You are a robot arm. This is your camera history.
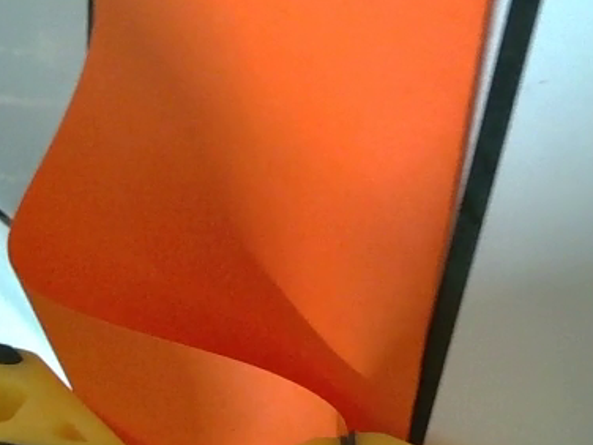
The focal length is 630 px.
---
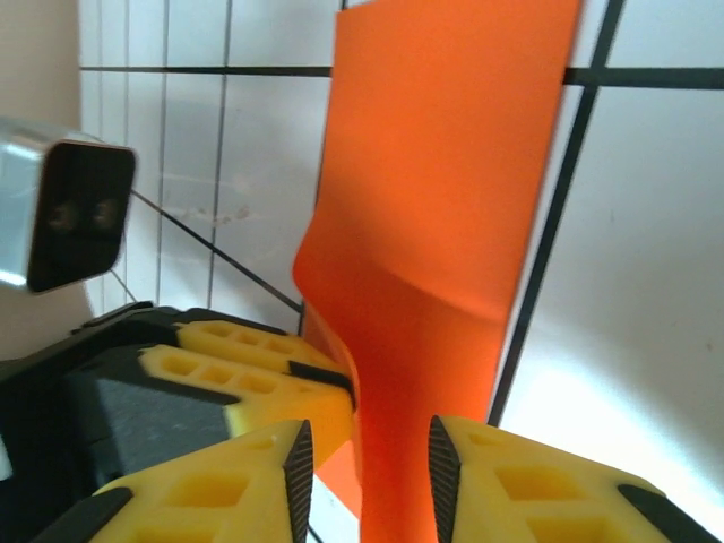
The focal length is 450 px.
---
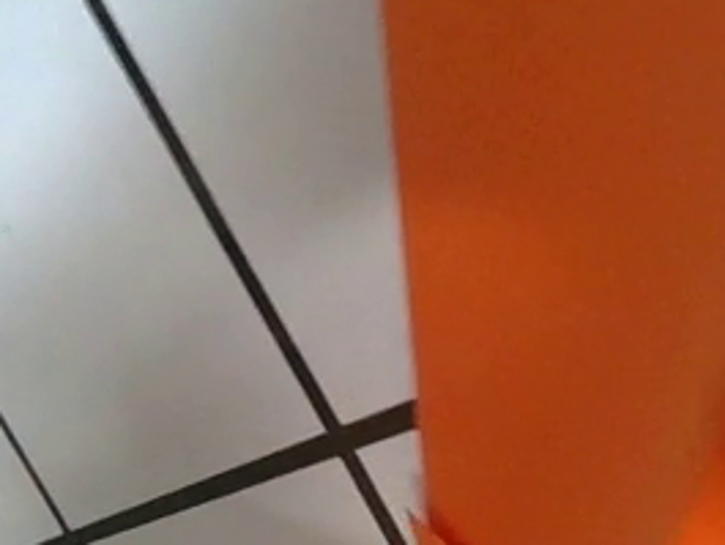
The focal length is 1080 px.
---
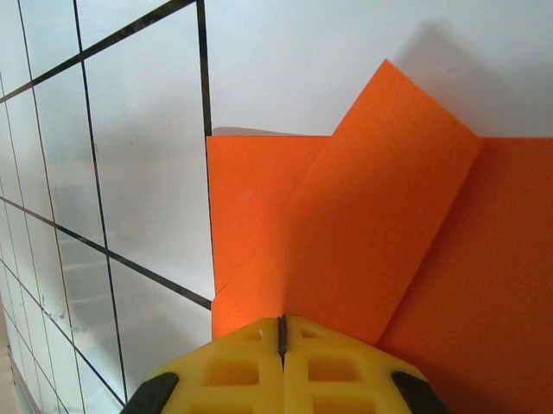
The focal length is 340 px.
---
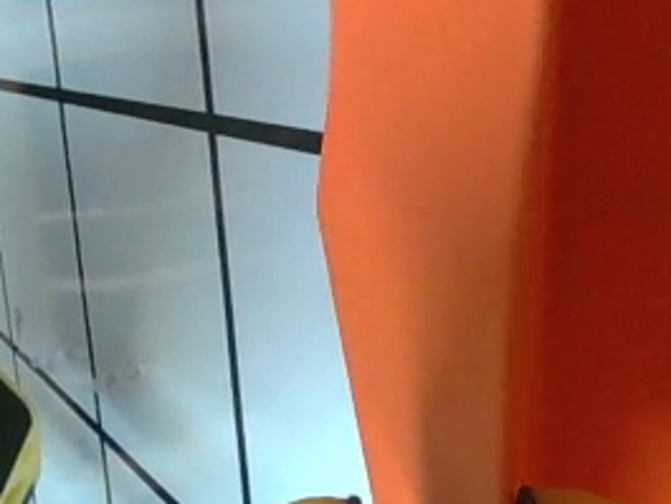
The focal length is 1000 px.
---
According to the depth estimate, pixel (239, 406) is 21.3 cm from the camera.
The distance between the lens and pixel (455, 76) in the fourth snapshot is 5.7 cm.
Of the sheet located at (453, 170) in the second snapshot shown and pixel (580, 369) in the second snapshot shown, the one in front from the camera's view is pixel (580, 369) in the second snapshot shown.
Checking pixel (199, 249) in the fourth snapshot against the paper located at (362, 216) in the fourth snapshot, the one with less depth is the paper located at (362, 216) in the fourth snapshot.
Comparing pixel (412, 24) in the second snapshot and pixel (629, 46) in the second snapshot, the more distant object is pixel (412, 24) in the second snapshot.
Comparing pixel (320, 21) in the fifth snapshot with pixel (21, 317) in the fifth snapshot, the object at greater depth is pixel (21, 317) in the fifth snapshot.
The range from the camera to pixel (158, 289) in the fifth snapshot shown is 24.2 cm.
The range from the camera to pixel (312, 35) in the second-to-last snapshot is 7.5 cm.
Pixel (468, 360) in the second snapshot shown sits 13.4 cm from the camera.
